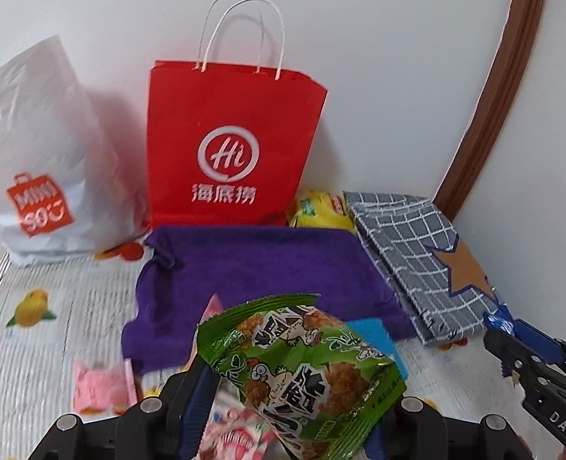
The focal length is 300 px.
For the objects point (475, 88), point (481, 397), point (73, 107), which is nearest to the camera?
point (73, 107)

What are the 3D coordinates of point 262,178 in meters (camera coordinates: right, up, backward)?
(-0.031, 0.077, -0.438)

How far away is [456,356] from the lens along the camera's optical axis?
37.6cm

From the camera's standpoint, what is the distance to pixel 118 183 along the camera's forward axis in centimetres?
38.4

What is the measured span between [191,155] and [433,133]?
0.53 metres

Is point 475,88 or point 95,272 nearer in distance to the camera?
point 95,272

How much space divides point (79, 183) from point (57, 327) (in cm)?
18.3

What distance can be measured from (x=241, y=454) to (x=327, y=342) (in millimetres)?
188

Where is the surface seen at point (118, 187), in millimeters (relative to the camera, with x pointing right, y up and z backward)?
(-237, 68, -383)

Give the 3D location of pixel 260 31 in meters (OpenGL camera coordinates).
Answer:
(-0.034, 0.314, -0.389)

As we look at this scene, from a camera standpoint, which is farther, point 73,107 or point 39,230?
point 39,230

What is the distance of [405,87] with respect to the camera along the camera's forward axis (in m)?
0.51

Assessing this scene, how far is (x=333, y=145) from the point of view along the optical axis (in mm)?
564

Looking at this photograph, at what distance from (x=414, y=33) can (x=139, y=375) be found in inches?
27.23

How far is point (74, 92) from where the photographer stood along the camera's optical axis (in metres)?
0.27

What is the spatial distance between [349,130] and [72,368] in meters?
0.59

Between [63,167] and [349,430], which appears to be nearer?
[349,430]

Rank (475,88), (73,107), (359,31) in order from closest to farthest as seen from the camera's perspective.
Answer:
1. (73,107)
2. (359,31)
3. (475,88)

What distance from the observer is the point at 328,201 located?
0.58 m

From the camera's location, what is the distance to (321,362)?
8.3cm

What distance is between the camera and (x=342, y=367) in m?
0.08

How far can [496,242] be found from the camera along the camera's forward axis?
0.58m

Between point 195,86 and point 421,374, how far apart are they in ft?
1.57
